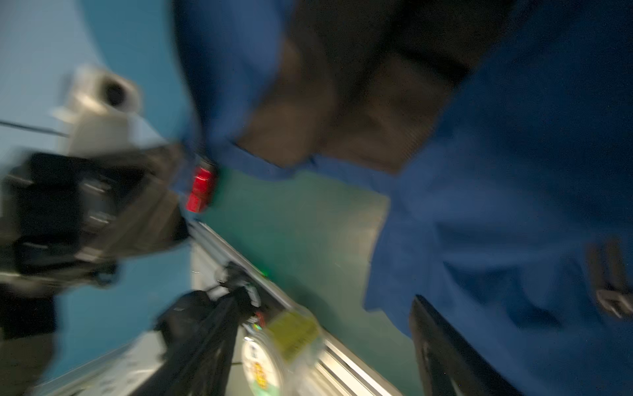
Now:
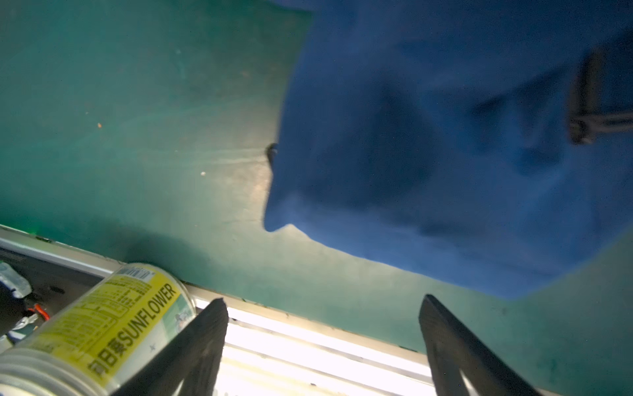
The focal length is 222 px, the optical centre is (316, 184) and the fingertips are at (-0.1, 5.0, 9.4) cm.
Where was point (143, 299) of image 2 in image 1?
[303, 328]
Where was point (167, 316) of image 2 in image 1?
[312, 343]
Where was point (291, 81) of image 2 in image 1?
[382, 229]
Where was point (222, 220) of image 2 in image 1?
[345, 296]
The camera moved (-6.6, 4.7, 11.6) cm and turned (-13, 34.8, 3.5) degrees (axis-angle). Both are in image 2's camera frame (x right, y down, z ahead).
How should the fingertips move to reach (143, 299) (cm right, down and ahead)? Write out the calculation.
Same point in image 1: (303, 328)
Lens distortion: small, but non-square pixels can throw off triangulation
Estimated depth ≈ 16.5 cm
Right of the camera ≈ -13.0 cm
Down from the camera ≈ 8.0 cm
Offset = (right, down, depth) - fingertips = (-13.0, 8.0, 16.5) - (-0.1, 5.0, 9.4) = (-12.9, 3.0, 7.1) cm
Between the fingers? no
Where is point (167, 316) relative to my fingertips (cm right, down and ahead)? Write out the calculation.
Same point in image 1: (312, 343)
Lens distortion: small, but non-square pixels can throw off triangulation
Estimated depth ≈ 17.1 cm
Right of the camera ≈ -11.5 cm
Down from the camera ≈ 9.6 cm
Offset = (right, down, depth) - fingertips = (-11.5, 9.6, 17.1) - (-0.1, 5.0, 9.4) = (-11.4, 4.6, 7.7) cm
Between the fingers? no
